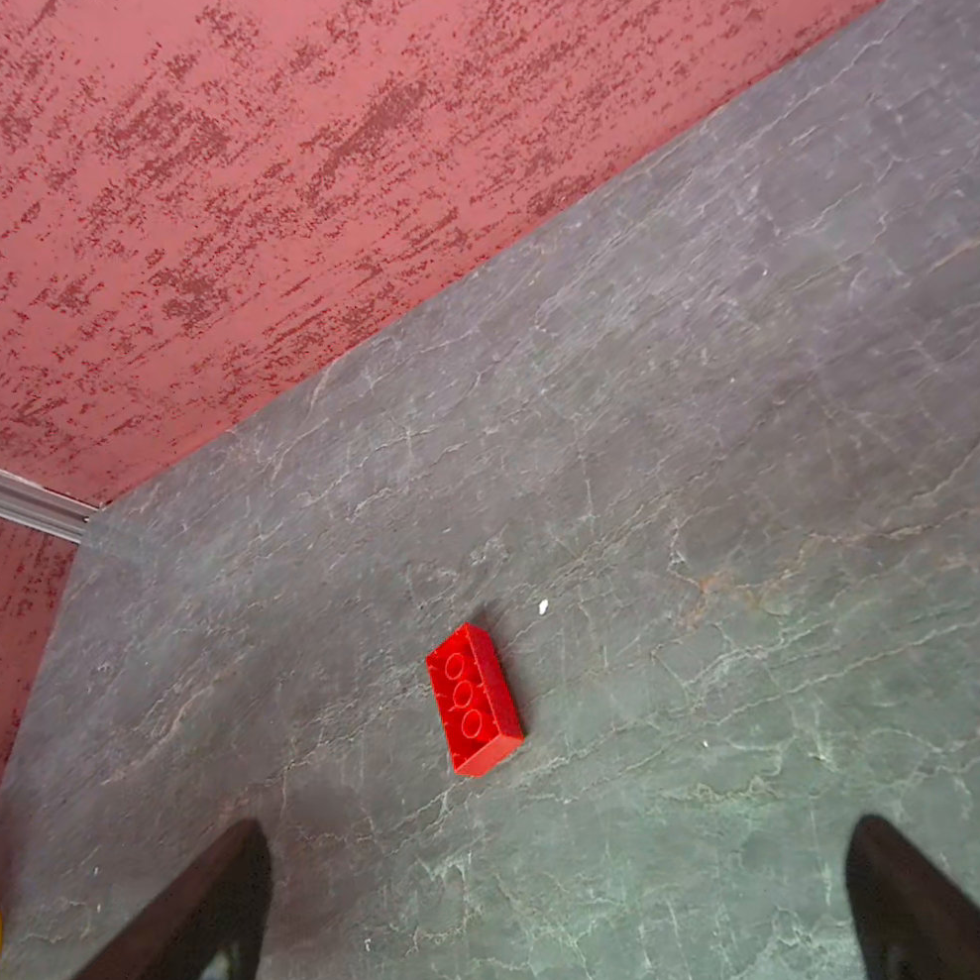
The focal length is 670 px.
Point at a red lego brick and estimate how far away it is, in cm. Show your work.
Position in the image: (469, 681)
Edges: (451, 635), (494, 765)
Size in pixels = √((494 − 451)² + (765 − 635)²) = 137 px
Actual size ≈ 6.9 cm
Depth = focal length × actual size ÷ size in pixels = 670 × 6.9 ÷ 137 = 33.7 cm
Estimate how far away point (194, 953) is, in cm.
7.8
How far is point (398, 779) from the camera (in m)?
0.372
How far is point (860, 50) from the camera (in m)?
0.382
